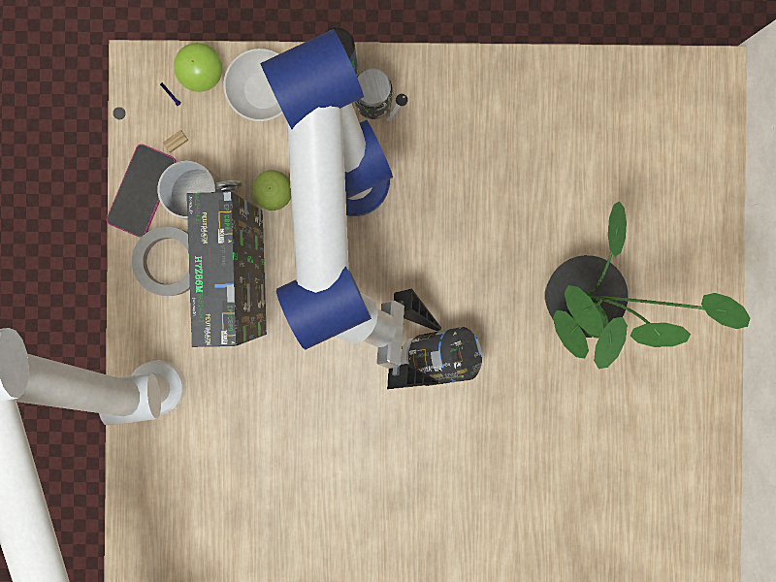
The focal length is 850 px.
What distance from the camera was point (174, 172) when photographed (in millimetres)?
1341

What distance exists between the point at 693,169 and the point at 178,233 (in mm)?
842

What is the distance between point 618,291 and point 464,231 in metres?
0.267

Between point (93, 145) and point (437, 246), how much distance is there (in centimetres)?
127.0

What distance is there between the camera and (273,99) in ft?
4.531

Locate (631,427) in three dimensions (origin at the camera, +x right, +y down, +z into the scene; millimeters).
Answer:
(400, 223, 1387)

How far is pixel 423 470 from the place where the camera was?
1387mm

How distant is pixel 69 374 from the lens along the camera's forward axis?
951 mm

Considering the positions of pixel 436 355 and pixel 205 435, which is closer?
pixel 436 355

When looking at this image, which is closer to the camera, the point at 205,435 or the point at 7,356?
the point at 7,356

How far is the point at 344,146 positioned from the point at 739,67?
715 mm

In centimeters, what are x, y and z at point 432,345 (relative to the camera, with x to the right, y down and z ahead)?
(6.6, 8.2, 126.6)

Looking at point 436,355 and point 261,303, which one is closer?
point 436,355

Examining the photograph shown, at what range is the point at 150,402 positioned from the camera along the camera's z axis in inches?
47.40

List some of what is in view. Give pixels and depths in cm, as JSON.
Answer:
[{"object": "mug", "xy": [188, 181], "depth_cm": 138.2}]

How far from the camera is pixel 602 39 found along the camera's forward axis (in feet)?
7.402

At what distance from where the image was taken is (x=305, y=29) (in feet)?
7.404

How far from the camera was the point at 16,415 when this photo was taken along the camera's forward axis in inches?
31.98
